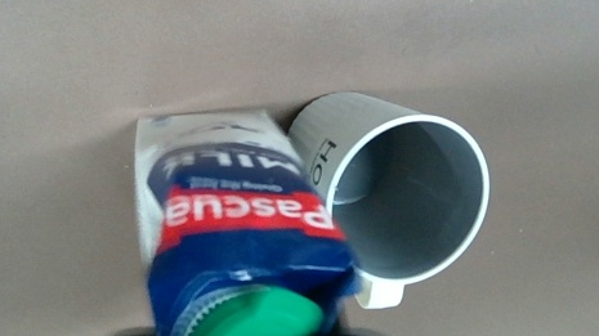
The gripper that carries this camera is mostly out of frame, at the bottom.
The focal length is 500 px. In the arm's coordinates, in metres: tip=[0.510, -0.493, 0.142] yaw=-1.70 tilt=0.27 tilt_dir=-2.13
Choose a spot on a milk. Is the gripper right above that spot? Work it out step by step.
Milk: at (242, 210)
Where the gripper would land: (215, 195)
Offset right in the image ≈ -0.007 m (measured in the arm's xy plane; from this camera angle, the point appears right of the landing spot)
Offset up in the image ≈ 0.047 m (measured in the arm's xy plane; from this camera angle, the point appears below the landing spot)
Image right, in the arm's axes = (cos(yaw), sin(yaw)) = (cos(-1.70), sin(-1.70)) = (-0.129, -0.992)
Image up, in the arm's axes = (-sin(yaw), cos(yaw)) = (0.992, -0.129)
Move = offset right × image right + offset up × image up = -0.007 × (-0.129, -0.992) + 0.047 × (0.992, -0.129) = (0.048, 0.001) m
Target = tip + move = (0.510, -0.493) + (0.048, 0.001) = (0.558, -0.492) m
Distance to move = √(0.048² + 0.001²) = 0.048 m
Lined up (within 0.02 m)? 0.048 ≥ 0.02, so no
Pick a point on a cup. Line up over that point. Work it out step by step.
Cup: at (403, 197)
Where the gripper would land: (215, 195)
Offset right in the image ≈ 0.104 m
Offset up in the image ≈ 0.001 m
Image right, in the arm's axes = (cos(yaw), sin(yaw)) = (cos(-1.70), sin(-1.70)) = (-0.129, -0.992)
Image up, in the arm's axes = (-sin(yaw), cos(yaw)) = (0.992, -0.129)
Move = offset right × image right + offset up × image up = 0.104 × (-0.129, -0.992) + 0.001 × (0.992, -0.129) = (-0.012, -0.103) m
Target = tip + move = (0.510, -0.493) + (-0.012, -0.103) = (0.498, -0.596) m
Distance to move = √((-0.012)² + (-0.103)²) = 0.104 m
Lined up already (within 0.02 m)? 0.104 ≥ 0.02, so no
